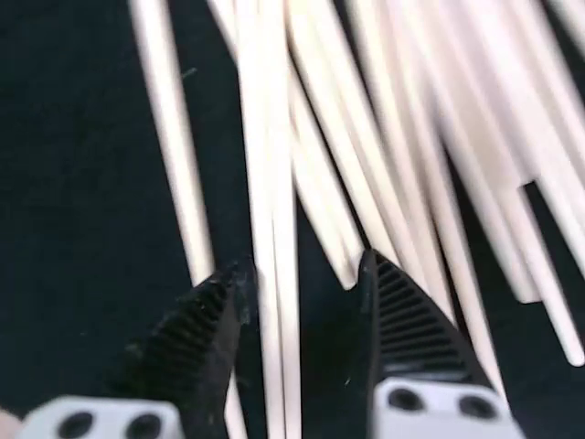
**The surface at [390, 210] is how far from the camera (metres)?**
~0.121 m

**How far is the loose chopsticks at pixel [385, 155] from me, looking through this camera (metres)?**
~0.115 m

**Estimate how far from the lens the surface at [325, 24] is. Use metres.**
~0.105 m

